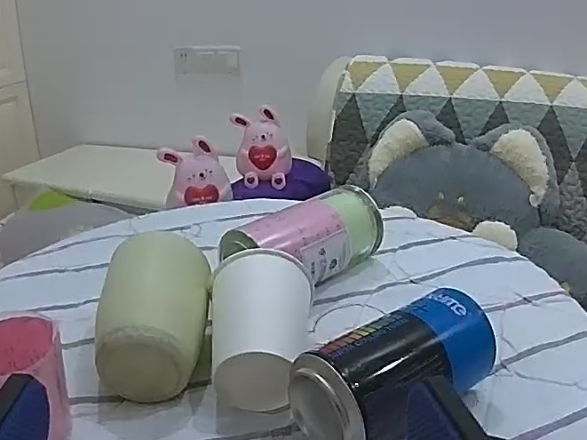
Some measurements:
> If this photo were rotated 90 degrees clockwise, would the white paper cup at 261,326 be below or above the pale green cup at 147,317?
below
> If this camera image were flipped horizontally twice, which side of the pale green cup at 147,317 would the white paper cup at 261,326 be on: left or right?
right
